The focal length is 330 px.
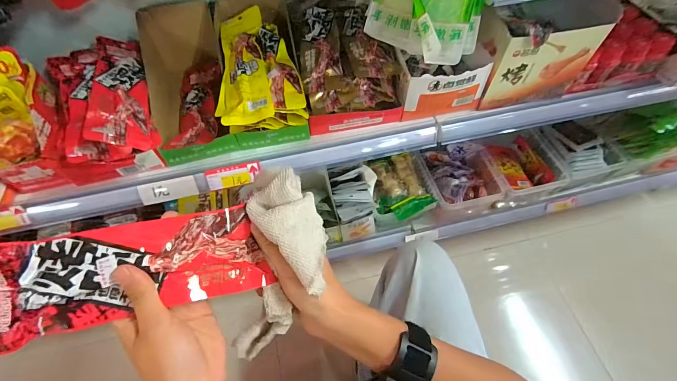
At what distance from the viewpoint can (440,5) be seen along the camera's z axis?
37.4 centimetres

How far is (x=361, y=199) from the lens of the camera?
0.693 m

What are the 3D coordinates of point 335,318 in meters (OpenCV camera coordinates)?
(-0.003, 0.111, 0.284)

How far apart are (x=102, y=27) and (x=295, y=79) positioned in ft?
1.364

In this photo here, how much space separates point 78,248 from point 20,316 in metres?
0.053

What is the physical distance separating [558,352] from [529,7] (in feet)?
3.211

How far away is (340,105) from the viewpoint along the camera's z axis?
0.523m

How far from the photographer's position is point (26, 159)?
1.570ft

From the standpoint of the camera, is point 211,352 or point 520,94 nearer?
point 211,352

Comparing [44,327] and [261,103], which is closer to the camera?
[44,327]

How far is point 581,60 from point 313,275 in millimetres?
589

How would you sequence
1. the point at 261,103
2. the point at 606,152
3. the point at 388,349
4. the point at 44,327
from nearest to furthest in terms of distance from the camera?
the point at 44,327 → the point at 388,349 → the point at 261,103 → the point at 606,152

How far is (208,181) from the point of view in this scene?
53.6 cm

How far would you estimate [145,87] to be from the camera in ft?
1.690

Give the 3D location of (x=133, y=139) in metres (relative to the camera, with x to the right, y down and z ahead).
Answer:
(-0.285, -0.071, 0.445)

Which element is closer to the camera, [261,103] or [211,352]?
[211,352]

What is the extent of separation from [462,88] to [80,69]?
0.614 m

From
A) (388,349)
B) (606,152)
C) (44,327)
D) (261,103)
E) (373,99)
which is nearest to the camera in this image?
(44,327)

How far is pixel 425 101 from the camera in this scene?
551 millimetres

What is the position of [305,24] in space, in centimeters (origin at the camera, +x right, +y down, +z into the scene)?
(-6.0, -29.9, 58.2)

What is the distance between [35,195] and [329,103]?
49.1 cm

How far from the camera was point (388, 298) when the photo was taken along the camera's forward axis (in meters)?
0.523

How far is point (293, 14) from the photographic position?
0.602m
